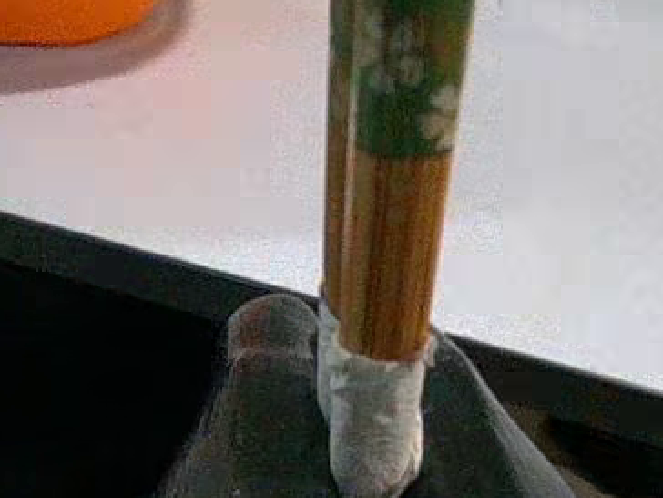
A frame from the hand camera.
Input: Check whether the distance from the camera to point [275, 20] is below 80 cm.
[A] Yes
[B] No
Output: A
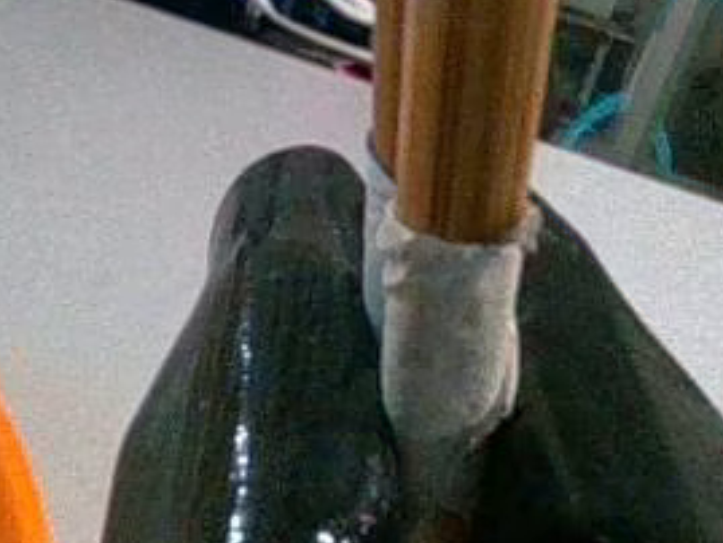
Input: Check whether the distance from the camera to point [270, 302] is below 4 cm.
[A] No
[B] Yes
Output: A
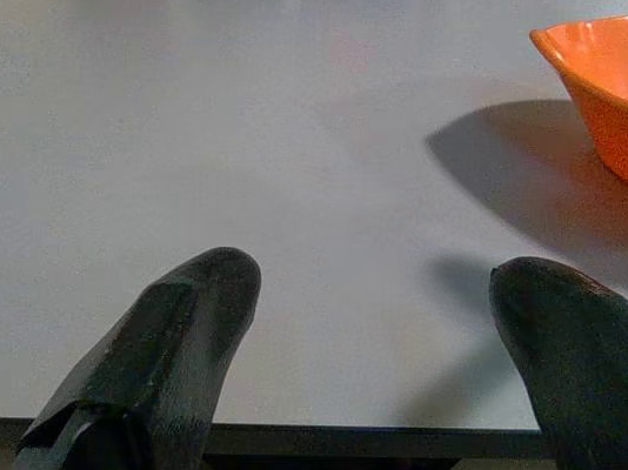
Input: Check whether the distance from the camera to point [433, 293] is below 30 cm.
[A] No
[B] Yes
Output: B
